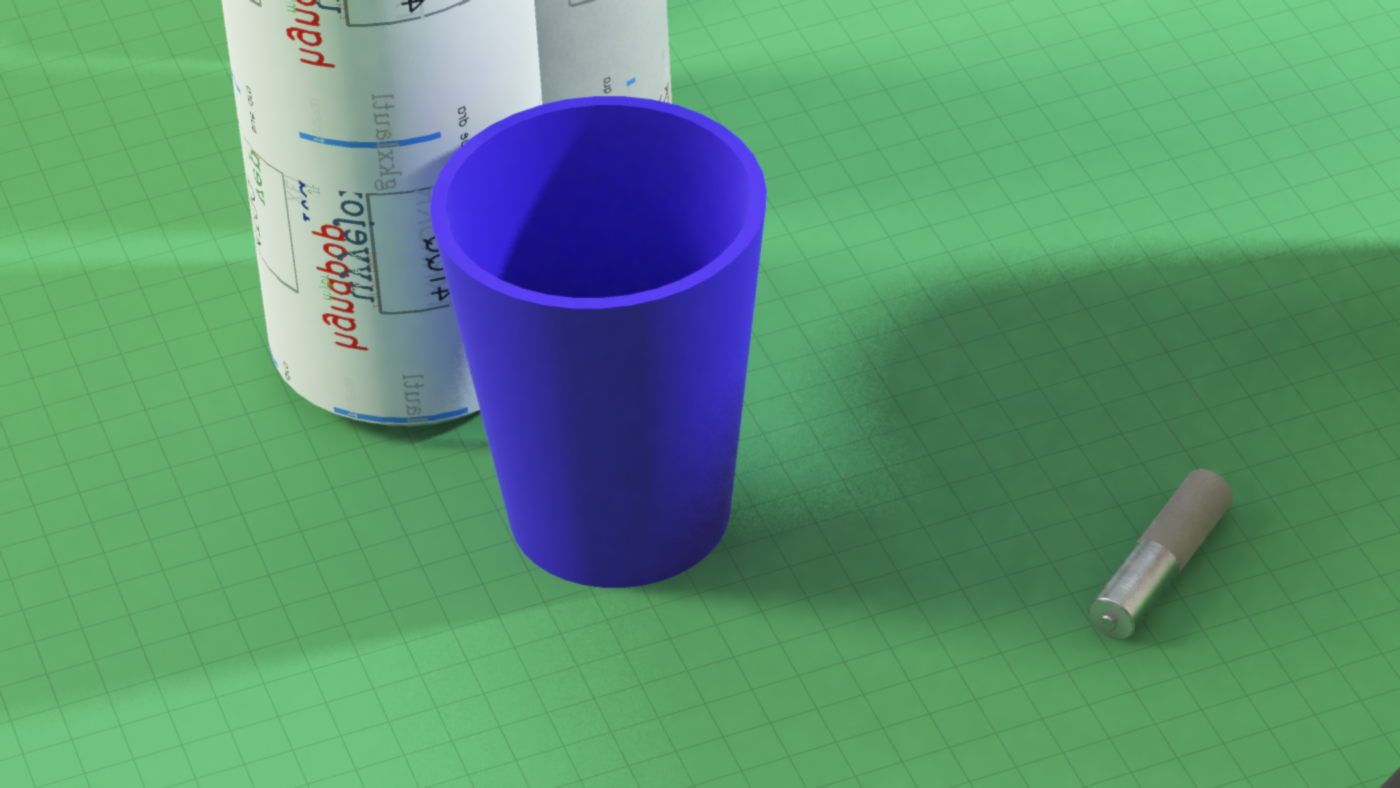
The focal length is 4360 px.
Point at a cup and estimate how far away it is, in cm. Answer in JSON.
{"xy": [609, 374], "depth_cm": 83.6}
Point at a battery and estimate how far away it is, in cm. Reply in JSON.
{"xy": [1160, 554], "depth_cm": 87.2}
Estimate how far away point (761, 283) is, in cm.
95.5
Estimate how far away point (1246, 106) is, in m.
0.995
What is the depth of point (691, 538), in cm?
88.2
